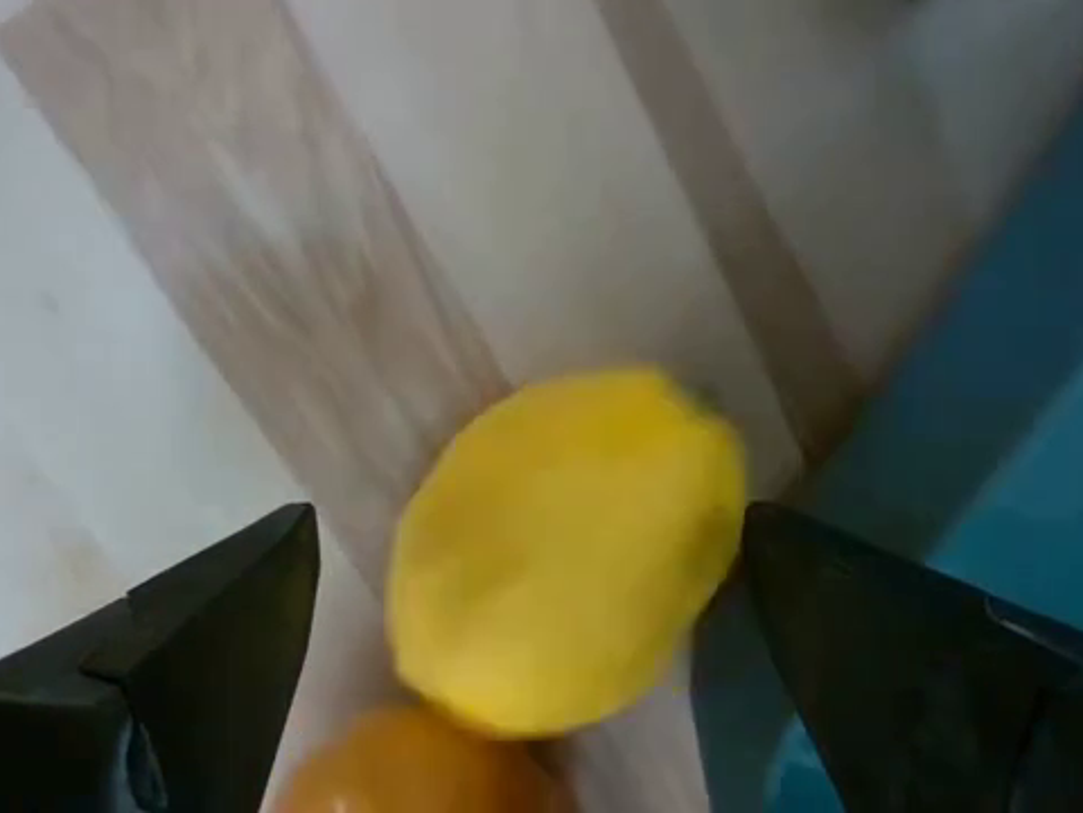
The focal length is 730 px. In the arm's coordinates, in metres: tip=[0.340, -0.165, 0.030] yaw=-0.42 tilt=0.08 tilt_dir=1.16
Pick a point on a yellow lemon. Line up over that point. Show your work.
Yellow lemon: at (567, 549)
Where the gripper would land: (530, 543)
Error right in the image ≈ 0.005 m
Error up in the image ≈ 0.000 m
Image right, in the arm's axes = (cos(yaw), sin(yaw)) = (cos(-0.42), sin(-0.42)) = (0.913, -0.408)
Image up, in the arm's axes = (-sin(yaw), cos(yaw)) = (0.408, 0.913)
Move = error right × image right + error up × image up = 0.005 × (0.913, -0.408) + 0.000 × (0.408, 0.913) = (0.005, -0.002) m
Goal = tip + move = (0.340, -0.165) + (0.005, -0.002) = (0.345, -0.167) m
Distance to move = √(0.005² + (-0.002)²) = 0.005 m
Lined up to begin with (within 0.02 m)? 0.005 < 0.02, so yes
